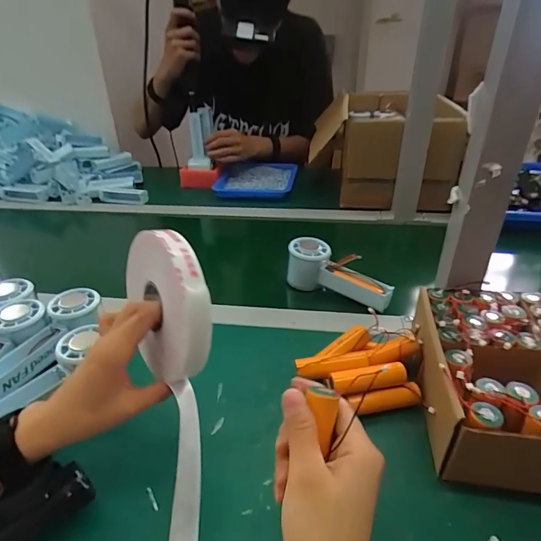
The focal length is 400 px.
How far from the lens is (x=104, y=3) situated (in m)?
0.918

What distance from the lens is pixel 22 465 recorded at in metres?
0.273

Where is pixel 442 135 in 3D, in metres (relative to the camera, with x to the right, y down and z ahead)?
(0.297, -0.232, 0.707)

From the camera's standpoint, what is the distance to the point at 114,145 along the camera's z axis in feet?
3.479

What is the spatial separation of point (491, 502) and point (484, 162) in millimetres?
283

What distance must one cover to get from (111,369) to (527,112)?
389 mm

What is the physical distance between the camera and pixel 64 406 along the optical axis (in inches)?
11.22

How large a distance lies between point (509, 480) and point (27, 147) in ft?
3.434

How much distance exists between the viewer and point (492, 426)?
28.4 cm

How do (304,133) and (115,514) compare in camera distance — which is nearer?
(115,514)

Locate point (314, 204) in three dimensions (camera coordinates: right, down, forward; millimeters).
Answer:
(91, -135, 835)

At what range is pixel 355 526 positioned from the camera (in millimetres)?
199

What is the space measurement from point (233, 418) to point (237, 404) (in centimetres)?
1.7

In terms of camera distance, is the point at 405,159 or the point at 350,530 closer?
the point at 350,530

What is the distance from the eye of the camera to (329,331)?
1.595ft

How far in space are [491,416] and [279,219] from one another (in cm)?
57.2

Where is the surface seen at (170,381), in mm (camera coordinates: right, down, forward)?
(-79, 88, 310)

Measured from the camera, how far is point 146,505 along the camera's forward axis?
310 mm

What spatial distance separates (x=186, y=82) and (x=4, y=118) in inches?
20.28

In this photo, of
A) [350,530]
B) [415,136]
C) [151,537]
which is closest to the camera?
[350,530]

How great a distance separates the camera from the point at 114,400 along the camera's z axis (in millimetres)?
290

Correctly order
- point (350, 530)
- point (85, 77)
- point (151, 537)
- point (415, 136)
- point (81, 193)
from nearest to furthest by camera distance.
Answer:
point (350, 530)
point (151, 537)
point (415, 136)
point (81, 193)
point (85, 77)

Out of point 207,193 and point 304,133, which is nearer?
point 207,193
